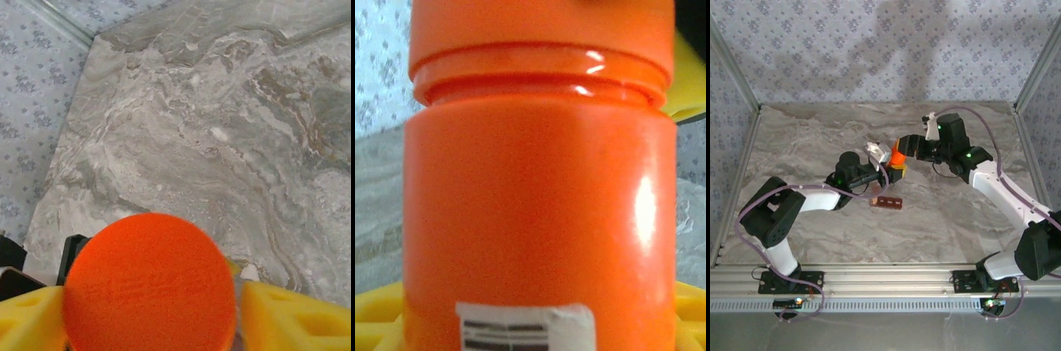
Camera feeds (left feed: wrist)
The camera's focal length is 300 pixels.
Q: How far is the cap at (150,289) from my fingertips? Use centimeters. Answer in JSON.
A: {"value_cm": 1.2}
